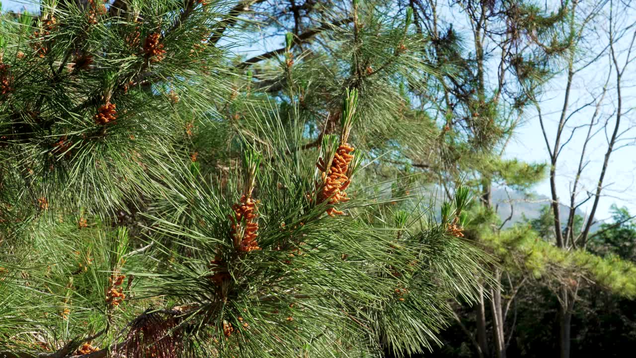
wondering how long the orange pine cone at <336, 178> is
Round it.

A ruler laid along the orange pine cone at <336, 178> would read about 7 centimeters.

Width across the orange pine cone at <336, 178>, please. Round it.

The orange pine cone at <336, 178> has a width of 3 centimeters.

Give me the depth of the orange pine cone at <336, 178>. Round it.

The camera sees the orange pine cone at <336, 178> at a depth of 71 centimeters.

